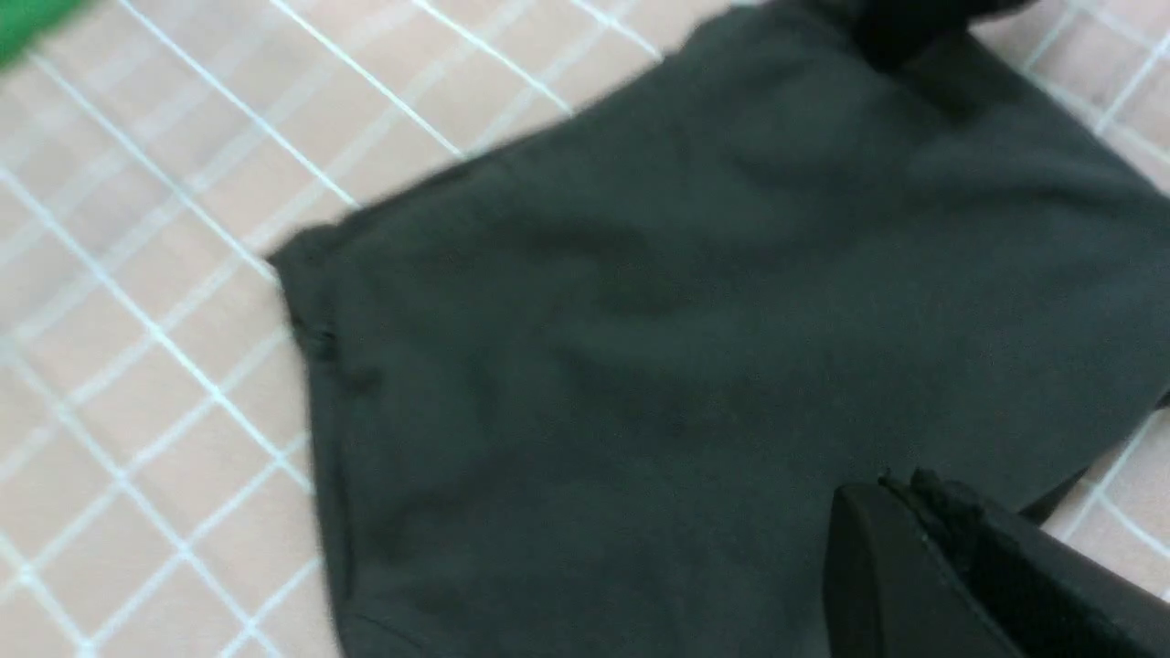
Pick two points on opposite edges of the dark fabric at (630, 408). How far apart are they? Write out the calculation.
Actual span ≈ 34.2 cm
Endpoints: (328, 565), (1117, 158)
Span in pixels = √((1117 - 328)² + (565 - 158)²) = 888 px
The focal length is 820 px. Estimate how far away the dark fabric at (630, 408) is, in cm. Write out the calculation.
Depth = focal length × actual span / span in pixels = 820 × 34.2 / 888 = 31.6 cm
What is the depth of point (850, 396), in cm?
29.9
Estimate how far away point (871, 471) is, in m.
0.296
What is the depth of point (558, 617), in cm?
28.2
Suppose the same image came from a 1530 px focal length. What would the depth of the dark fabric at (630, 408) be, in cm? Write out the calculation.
Depth = focal length × actual span / span in pixels = 1530 × 34.2 / 888 = 58.9 cm
